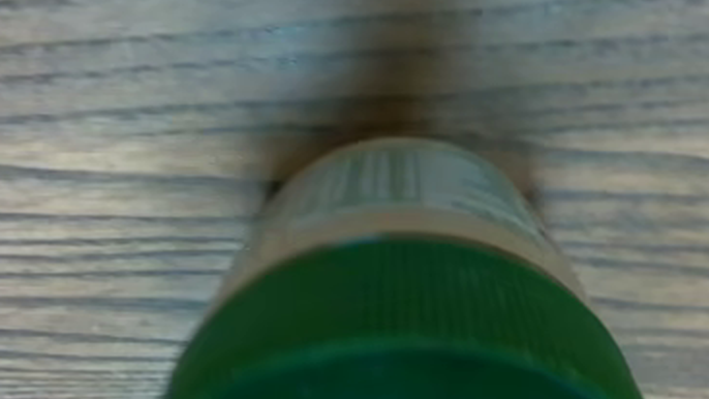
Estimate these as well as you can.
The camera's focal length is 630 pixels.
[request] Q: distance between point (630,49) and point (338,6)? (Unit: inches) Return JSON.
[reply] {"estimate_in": 2.4}
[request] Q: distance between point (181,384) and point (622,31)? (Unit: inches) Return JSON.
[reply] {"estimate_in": 4.3}
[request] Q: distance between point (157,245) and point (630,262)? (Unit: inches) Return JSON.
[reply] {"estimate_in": 4.3}
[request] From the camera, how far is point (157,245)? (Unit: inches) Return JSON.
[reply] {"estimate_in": 5.8}
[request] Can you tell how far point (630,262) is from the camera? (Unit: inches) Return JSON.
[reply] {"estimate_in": 5.6}
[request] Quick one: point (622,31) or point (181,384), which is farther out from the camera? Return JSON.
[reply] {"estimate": "point (622,31)"}
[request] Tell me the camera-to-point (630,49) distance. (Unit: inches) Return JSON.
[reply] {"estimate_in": 5.0}
